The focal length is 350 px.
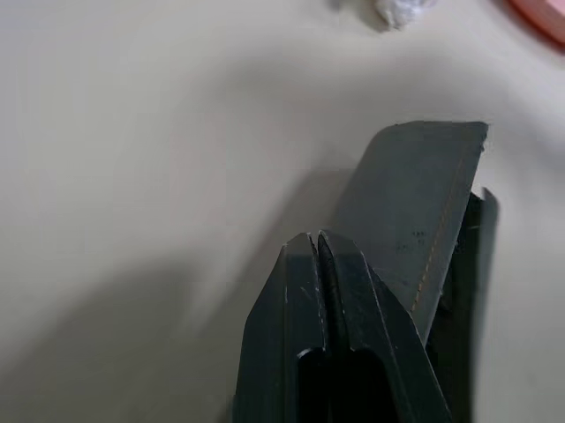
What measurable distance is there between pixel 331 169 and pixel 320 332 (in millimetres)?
116

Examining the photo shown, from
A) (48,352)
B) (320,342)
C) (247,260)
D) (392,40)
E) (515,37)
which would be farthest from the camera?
(515,37)

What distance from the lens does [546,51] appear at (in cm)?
31.9

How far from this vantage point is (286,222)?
14.7 cm

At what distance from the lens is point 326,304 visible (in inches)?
2.72

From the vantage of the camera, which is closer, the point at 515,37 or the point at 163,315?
the point at 163,315

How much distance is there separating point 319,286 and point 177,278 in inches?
2.73

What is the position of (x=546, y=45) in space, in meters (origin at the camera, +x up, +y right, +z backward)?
(0.158, 0.248, -0.326)

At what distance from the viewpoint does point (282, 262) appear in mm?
79

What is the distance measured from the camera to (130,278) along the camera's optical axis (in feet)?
0.38

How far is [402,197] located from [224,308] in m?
0.07

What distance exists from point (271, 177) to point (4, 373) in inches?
4.38

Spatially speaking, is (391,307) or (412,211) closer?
(391,307)

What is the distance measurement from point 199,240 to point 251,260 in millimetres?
21

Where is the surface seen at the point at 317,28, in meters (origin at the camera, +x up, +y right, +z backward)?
(0.115, 0.021, -0.217)

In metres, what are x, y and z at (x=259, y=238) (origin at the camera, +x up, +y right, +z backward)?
(-0.011, -0.009, -0.140)

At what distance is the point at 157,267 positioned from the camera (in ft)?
0.40

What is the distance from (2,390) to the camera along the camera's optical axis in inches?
3.72

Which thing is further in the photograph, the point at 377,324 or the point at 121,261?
the point at 121,261

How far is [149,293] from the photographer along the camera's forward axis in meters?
0.12

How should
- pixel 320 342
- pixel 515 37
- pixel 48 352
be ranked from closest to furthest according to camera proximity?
pixel 320 342, pixel 48 352, pixel 515 37

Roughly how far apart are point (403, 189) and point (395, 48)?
157mm

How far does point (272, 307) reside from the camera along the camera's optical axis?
66 millimetres
